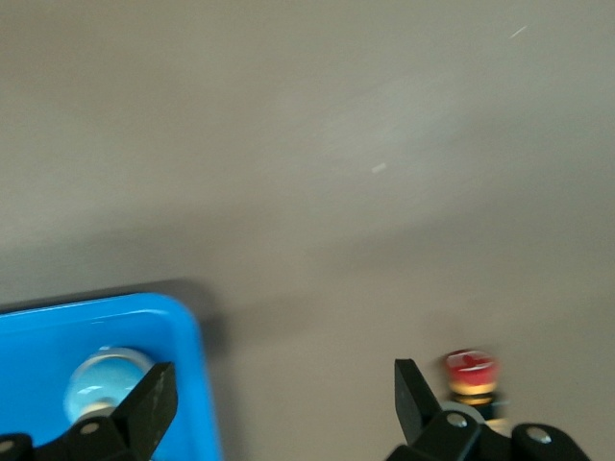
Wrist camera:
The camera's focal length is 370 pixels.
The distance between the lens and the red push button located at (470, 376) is 0.31 metres.
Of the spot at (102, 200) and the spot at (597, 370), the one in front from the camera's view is the spot at (102, 200).
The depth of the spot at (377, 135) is 0.30 metres.
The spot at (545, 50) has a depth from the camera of 0.32 metres.
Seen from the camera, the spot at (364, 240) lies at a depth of 0.31 metres.
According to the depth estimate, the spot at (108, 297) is 0.29 metres from the camera.
